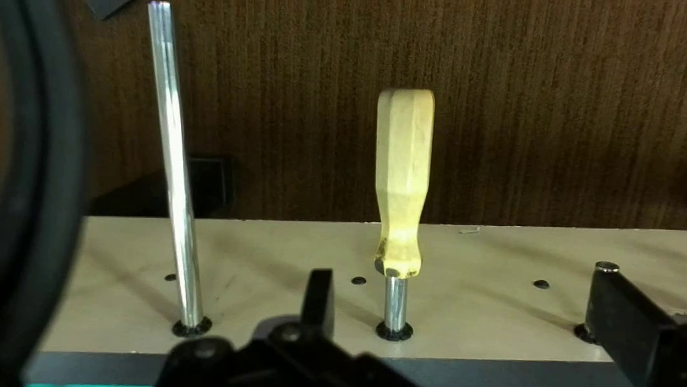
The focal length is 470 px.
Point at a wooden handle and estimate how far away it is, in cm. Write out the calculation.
Position in the image: (406, 104)
Endpoints: (398, 277), (406, 89)
Size in the image = sqrt((406 - 398)^2 + (277 - 89)^2) = 188 px
Actual size: about 11.8 cm
Distance from the camera = focal length * actual size / size in the image = 470 * 11.8 / 188 = 29.5 cm
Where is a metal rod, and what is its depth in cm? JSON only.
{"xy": [394, 283], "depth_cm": 32.5}
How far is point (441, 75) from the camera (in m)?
1.08
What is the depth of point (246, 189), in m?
1.16
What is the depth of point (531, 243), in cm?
53.5
